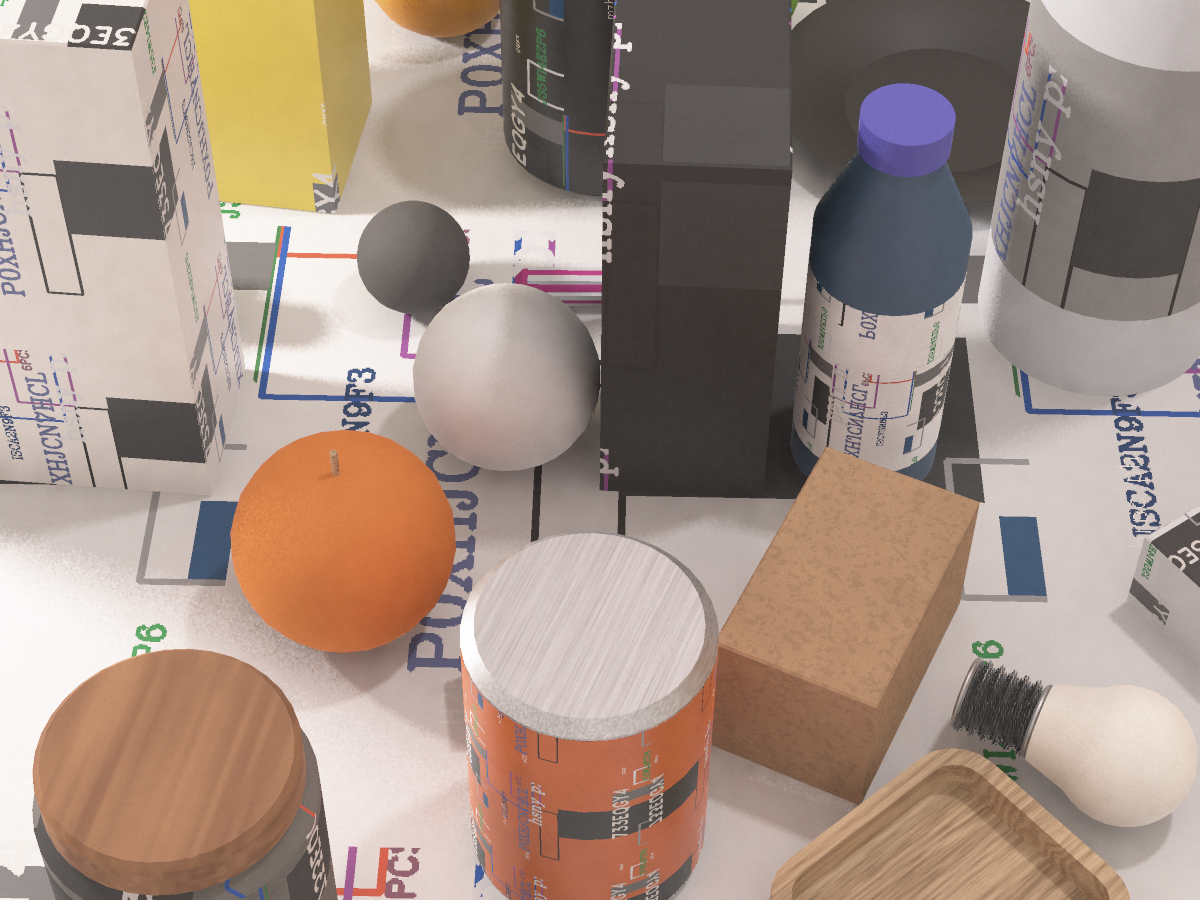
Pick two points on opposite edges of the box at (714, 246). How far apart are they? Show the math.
Physical size: about 5.8 cm
Opposite edges: (602, 245), (784, 248)
Apparent size = sqrt((784 - 602)^2 + (248 - 245)^2) = 182 px
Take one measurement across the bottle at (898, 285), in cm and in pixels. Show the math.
Physical size: about 5.1 cm
Opposite edges: (807, 275), (962, 292)
Apparent size = sqrt((962 - 807)^2 + (292 - 275)^2) = 156 px
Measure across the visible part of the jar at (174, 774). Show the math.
Physical size: about 7.6 cm
Opposite edges: (32, 774), (318, 774)
Apparent size = 318 - 32 = 286 px
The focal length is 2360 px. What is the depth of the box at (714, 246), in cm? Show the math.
Depth = focal length * physical size / apparent size = 2360 * 5.8 / 182 = 75.2 cm
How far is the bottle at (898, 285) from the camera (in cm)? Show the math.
Depth = focal length * physical size / apparent size = 2360 * 5.1 / 156 = 77.2 cm
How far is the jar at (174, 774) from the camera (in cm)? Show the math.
Depth = focal length * physical size / apparent size = 2360 * 7.6 / 286 = 62.7 cm
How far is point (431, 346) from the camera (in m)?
0.82
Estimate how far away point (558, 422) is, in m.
0.82
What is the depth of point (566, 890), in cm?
71.0
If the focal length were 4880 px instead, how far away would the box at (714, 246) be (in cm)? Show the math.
Depth = focal length * physical size / apparent size = 4880 * 5.8 / 182 = 155.5 cm
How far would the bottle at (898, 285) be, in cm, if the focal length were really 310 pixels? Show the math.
Depth = focal length * physical size / apparent size = 310 * 5.1 / 156 = 10.1 cm
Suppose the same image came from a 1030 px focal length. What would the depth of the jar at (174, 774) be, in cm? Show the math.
Depth = focal length * physical size / apparent size = 1030 * 7.6 / 286 = 27.4 cm
